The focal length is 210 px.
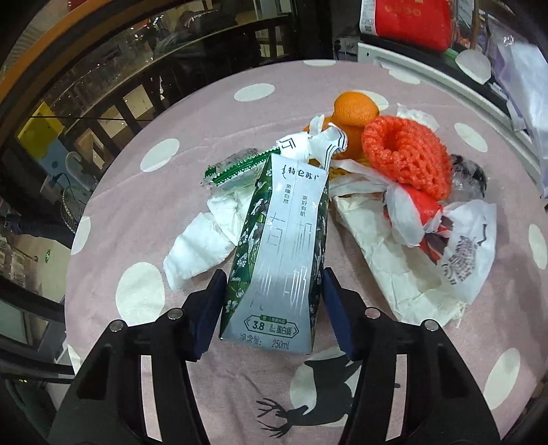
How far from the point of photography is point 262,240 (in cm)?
11.4

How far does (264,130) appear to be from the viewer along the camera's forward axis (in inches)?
9.75

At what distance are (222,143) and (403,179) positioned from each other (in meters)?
0.21

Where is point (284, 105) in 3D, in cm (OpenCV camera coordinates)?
(1.4, -17.0, 27.4)

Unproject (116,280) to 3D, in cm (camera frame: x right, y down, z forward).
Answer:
(-17.1, 6.3, 17.4)

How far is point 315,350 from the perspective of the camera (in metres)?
0.12

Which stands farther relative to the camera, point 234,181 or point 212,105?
point 212,105

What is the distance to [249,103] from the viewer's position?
0.29m

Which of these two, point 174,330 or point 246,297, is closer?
point 174,330

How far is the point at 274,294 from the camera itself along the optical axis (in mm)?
102

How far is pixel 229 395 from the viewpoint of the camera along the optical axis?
11.4 cm

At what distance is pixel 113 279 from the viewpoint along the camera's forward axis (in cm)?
17.5

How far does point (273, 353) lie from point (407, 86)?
0.46 meters

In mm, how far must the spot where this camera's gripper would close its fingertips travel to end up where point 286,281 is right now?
26

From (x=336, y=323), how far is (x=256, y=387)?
89 millimetres

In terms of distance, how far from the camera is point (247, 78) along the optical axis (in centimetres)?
35.2

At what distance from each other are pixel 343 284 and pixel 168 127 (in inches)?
13.87

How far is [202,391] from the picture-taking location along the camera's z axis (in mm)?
116

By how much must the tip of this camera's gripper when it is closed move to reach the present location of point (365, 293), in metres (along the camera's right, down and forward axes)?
(0.067, 0.018, 0.009)

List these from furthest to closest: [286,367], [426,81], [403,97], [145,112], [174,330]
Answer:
[145,112], [426,81], [403,97], [286,367], [174,330]

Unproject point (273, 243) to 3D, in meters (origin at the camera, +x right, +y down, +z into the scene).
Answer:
(-0.001, 0.012, 0.114)

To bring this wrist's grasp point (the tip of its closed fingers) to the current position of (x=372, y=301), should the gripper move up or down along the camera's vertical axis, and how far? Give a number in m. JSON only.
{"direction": "down", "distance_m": 0.024}

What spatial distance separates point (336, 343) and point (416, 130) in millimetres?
160

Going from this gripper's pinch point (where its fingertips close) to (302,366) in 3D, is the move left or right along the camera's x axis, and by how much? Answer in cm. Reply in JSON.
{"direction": "right", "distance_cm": 1.9}

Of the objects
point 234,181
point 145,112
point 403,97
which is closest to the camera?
point 234,181

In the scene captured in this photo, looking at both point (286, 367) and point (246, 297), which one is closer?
point (246, 297)

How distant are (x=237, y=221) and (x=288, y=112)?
0.610ft
